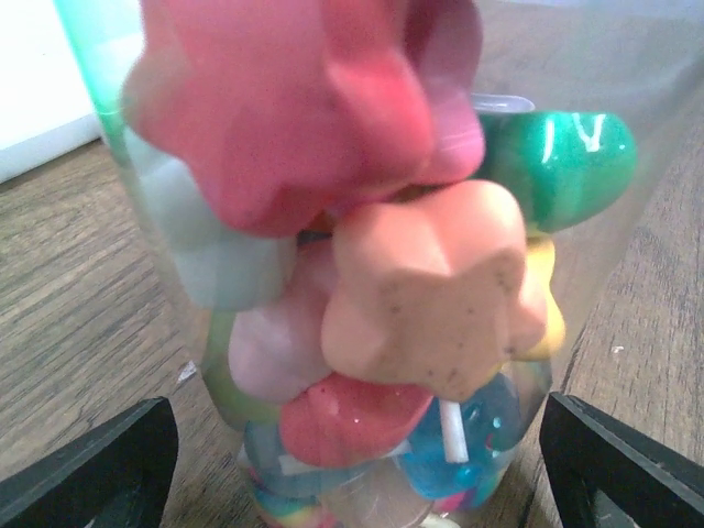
**Question:** More than 200 mm between the camera and point (169, 439)?
**Answer:** No

**Question:** Find the depth of point (73, 382). Answer in millimetres. Leave out the unit.
**Answer:** 121

**Question:** Could you estimate how far the candies located at (424, 292) is from the camera? Answer in millimetres. Leave out the unit.
**Answer:** 51

**Question:** What's the depth of point (636, 338) in this frame? Answer in millimetres. Leave out the unit.
**Answer:** 134

**Question:** Depth estimate for point (96, 383), please. Answer in millimetres. Leave out the unit.
**Answer:** 121

**Question:** Which one is deeper in the image, point (96, 134) or point (569, 350)?
**Answer:** point (96, 134)

**Question:** Estimate the distance between the camera and point (111, 321). Answer in millimetres. Leave out the unit.
**Answer:** 138

